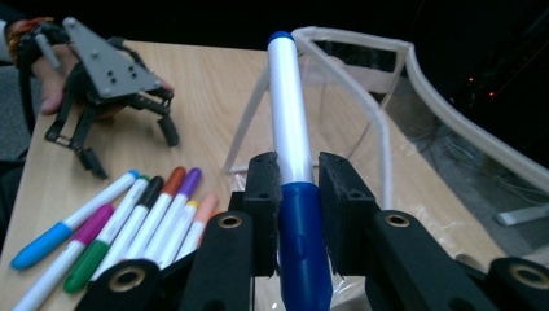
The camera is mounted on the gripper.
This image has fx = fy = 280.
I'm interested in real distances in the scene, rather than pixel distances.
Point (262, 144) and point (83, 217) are 24.8cm apart.
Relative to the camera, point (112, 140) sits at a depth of 36.9cm.
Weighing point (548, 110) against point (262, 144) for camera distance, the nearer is point (262, 144).
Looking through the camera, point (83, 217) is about 28.3cm away.
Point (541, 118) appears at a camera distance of 139.2cm.
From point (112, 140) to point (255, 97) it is 21.9cm.
